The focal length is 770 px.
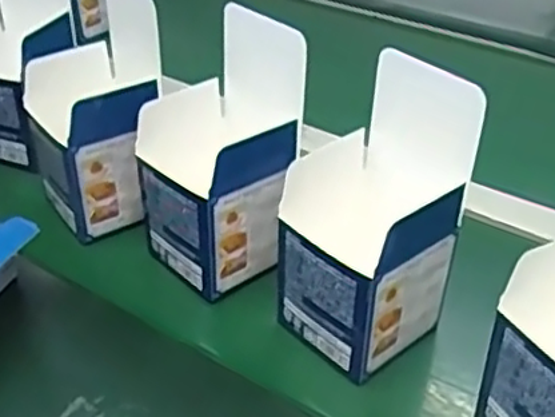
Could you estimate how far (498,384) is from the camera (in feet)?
1.472

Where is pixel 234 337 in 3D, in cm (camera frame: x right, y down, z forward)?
(-3.2, 9.4, 56.0)

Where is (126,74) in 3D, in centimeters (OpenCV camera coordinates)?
(-12.5, -11.1, 63.1)

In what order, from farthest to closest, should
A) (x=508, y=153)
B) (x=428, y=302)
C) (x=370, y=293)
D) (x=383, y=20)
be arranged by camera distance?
1. (x=383, y=20)
2. (x=508, y=153)
3. (x=428, y=302)
4. (x=370, y=293)

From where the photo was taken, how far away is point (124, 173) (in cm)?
58.6

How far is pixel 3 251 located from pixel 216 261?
143mm

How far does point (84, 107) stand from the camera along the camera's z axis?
1.788 ft

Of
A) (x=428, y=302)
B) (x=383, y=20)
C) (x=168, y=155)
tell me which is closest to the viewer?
(x=428, y=302)

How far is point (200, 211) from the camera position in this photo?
0.523 metres

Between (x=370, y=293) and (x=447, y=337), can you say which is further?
(x=447, y=337)

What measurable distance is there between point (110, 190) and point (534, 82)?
1.450ft

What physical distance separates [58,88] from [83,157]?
3.15 inches

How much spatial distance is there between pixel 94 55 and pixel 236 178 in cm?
18.5

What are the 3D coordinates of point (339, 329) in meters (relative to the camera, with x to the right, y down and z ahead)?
(0.039, 0.076, 0.487)

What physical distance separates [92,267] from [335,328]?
0.217m

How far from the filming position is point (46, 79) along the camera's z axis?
597mm

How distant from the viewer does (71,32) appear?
25.69 inches

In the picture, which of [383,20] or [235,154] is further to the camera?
[383,20]

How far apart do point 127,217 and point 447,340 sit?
26.1 cm

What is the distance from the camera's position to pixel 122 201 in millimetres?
599

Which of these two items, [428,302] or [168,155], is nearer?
[428,302]

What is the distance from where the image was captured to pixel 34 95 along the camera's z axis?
0.598 m

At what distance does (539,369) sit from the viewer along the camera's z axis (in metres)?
0.414
